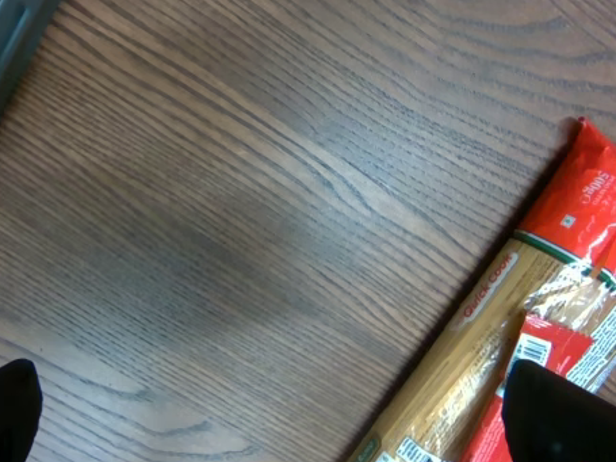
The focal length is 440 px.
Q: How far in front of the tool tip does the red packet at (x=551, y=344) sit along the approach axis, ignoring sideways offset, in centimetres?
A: 9.1 cm
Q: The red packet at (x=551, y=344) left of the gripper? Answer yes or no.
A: No
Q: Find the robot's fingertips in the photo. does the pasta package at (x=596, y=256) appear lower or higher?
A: Higher
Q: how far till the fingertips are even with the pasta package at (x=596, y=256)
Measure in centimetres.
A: 11.1 cm
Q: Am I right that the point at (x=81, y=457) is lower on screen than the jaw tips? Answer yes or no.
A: Yes
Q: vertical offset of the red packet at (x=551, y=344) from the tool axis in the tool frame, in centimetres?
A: Down 6.8 cm
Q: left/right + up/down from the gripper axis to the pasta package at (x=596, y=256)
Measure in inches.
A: Right 6.3 in, then down 1.2 in
